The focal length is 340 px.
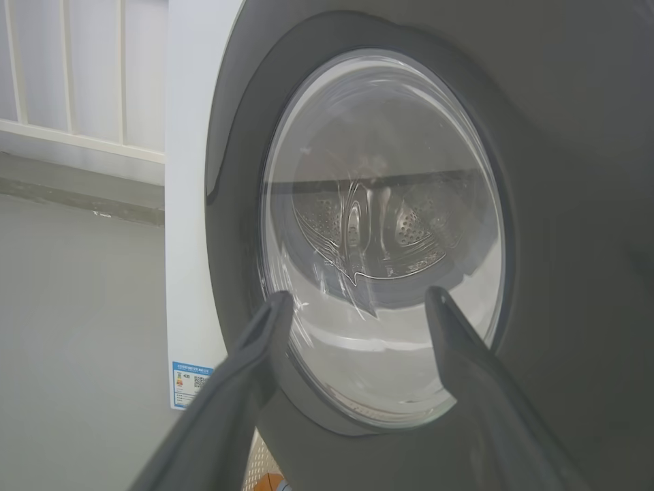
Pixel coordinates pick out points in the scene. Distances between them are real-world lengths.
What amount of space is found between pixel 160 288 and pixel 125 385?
1.006 feet

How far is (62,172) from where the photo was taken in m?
1.297

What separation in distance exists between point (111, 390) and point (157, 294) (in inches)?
11.41

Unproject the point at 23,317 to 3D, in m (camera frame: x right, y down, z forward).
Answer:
(-0.648, 0.154, 0.778)

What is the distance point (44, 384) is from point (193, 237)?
1.484 feet

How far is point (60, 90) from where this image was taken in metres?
1.132

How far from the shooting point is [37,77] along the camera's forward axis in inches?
43.82

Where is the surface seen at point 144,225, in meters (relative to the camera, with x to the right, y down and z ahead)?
(-0.621, -0.070, 1.228)

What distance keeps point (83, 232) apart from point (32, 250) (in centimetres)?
15.4

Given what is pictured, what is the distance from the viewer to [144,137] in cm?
119.8

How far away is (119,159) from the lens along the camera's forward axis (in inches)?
50.20

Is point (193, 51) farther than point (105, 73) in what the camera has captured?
No

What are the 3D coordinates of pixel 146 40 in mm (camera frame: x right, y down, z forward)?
(-545, -621, 1051)

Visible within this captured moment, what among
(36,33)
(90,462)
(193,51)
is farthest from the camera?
(36,33)

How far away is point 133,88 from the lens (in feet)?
3.673

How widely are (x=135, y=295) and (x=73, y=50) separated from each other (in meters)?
0.801

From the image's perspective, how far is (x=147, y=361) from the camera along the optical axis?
2.383 feet

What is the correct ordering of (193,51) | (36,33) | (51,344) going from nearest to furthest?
(193,51) < (51,344) < (36,33)

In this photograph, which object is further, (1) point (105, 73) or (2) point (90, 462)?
(1) point (105, 73)

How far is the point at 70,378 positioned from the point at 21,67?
40.66 inches

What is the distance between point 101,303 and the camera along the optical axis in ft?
2.811

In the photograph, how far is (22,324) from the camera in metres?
0.760
